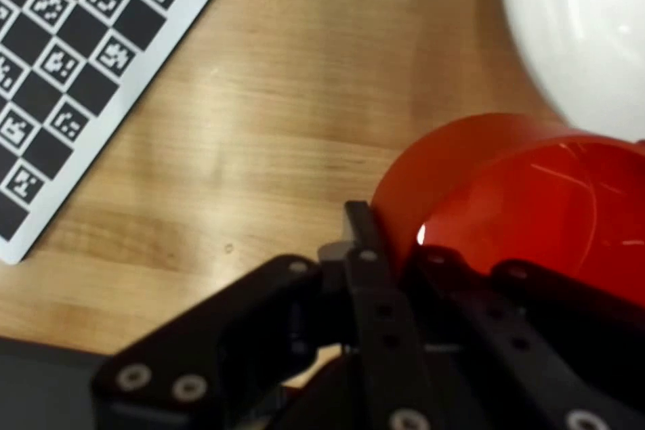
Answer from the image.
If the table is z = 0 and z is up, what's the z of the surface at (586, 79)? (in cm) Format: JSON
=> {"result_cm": 2.0}
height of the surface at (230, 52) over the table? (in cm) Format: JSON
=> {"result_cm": 0.0}
